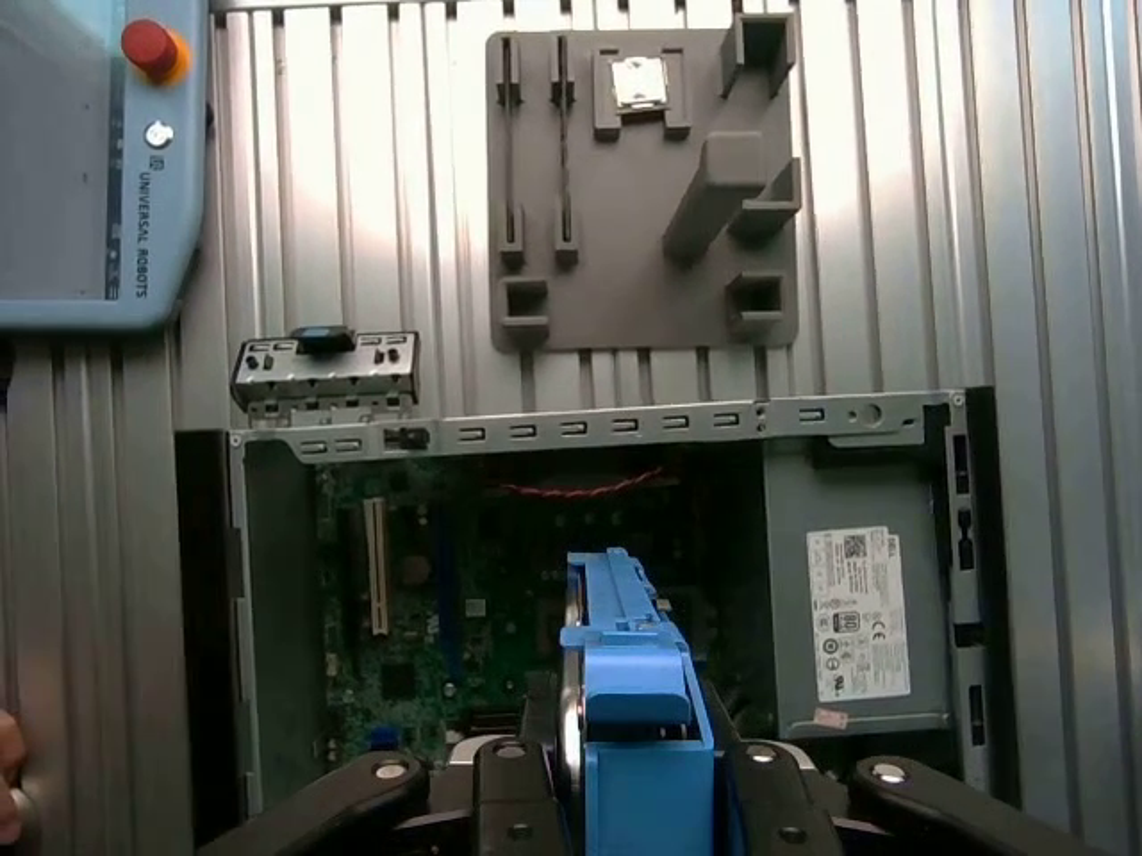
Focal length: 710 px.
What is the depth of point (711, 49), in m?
0.477
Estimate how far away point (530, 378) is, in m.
0.479
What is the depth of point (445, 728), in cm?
45.4
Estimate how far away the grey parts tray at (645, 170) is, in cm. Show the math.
Real size: about 20.2 cm
Opposite edges: (488, 185), (799, 179)
Apparent size = sqrt((799 - 488)^2 + (185 - 179)^2) = 311 px
Distance from the camera = focal length * real size / apparent size = 710 * 20.2 / 311 = 46.1 cm
